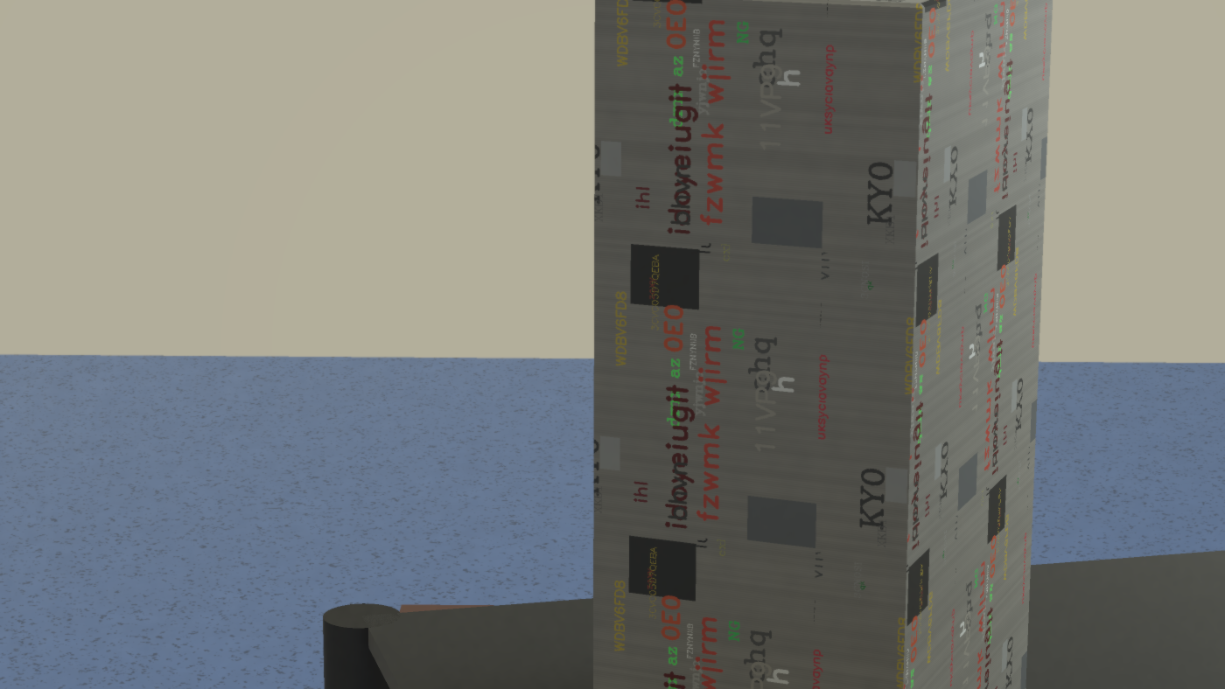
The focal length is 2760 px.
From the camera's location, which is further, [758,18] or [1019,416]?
[1019,416]

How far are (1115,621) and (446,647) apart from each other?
0.17 m

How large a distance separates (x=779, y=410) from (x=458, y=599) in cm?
317.2

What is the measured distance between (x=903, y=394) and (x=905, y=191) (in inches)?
1.52

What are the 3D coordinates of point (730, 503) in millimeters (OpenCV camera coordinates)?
(23, 31, 538)

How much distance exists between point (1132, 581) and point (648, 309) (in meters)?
0.24

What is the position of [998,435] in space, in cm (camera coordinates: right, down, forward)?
(8.2, 1.9, 58.5)

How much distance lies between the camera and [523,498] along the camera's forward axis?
4153 mm

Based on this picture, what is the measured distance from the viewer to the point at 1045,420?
182.42 inches

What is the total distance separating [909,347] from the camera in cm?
51.7

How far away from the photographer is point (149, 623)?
3.57 metres

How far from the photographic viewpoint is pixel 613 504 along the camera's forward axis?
0.55 metres

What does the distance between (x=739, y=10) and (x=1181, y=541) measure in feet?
11.61

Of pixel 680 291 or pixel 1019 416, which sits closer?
pixel 680 291

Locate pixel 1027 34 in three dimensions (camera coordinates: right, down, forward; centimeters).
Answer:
(8.7, -6.5, 57.7)

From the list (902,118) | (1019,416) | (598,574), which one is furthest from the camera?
(1019,416)

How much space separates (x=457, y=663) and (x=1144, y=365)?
448.1 centimetres

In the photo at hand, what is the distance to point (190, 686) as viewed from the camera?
3340 millimetres

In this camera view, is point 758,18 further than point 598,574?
No

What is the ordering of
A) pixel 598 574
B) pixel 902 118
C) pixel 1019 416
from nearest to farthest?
pixel 902 118 → pixel 598 574 → pixel 1019 416

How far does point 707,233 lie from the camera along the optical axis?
1.734 feet

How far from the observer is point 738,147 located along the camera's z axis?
52.3 centimetres

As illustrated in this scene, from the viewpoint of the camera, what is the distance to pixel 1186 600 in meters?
0.71
